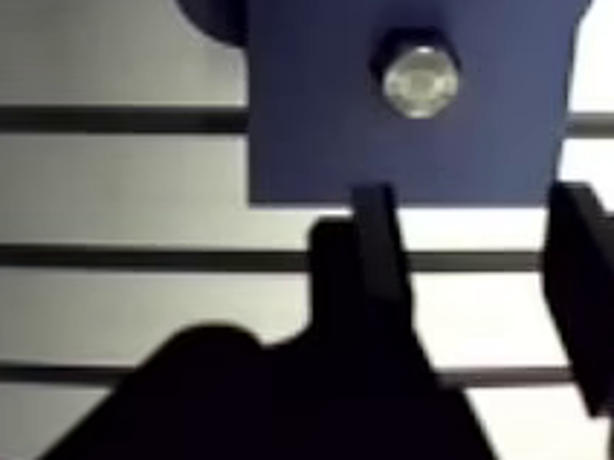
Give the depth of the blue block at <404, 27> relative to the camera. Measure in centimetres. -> 24.0 centimetres.
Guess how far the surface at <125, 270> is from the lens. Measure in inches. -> 14.1 inches.
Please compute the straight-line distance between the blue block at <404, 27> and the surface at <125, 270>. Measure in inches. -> 6.1 inches.
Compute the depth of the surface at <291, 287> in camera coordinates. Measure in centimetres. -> 37.1 centimetres.
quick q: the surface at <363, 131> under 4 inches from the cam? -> No.
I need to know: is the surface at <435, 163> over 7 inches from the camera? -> Yes.
